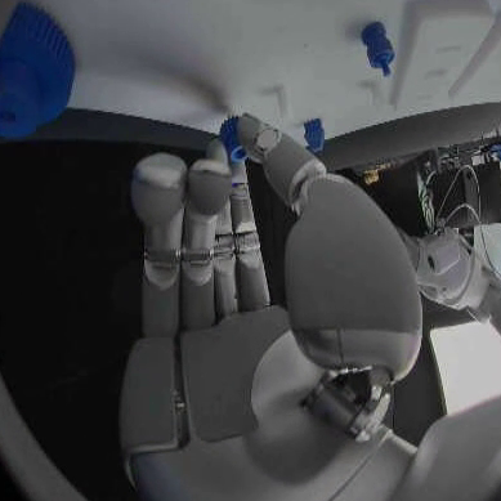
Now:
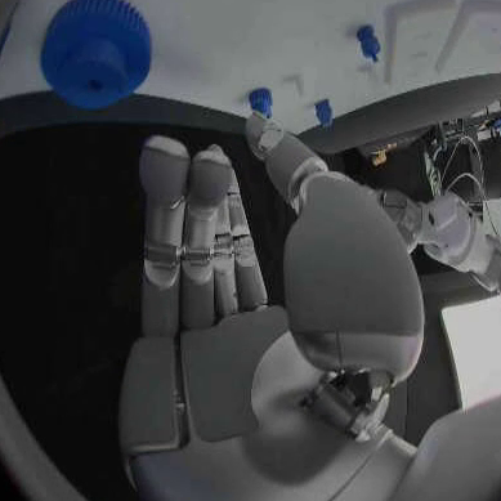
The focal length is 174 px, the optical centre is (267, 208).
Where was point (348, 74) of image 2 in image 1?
[346, 90]
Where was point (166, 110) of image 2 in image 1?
[123, 124]
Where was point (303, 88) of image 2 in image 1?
[286, 104]
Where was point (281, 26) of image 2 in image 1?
[248, 13]
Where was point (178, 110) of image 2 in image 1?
[137, 124]
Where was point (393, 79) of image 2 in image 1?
[400, 100]
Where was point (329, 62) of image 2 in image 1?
[321, 72]
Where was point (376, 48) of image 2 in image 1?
[389, 56]
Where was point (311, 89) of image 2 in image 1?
[296, 107]
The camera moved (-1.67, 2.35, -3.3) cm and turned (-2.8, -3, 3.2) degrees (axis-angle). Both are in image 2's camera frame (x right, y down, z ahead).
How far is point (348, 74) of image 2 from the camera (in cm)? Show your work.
In image 1: (346, 90)
Lens distortion: too large to triangulate
Depth ≈ 14.1 cm
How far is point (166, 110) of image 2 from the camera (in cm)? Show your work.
In image 1: (123, 124)
Lens distortion: too large to triangulate
Depth ≈ 14.5 cm
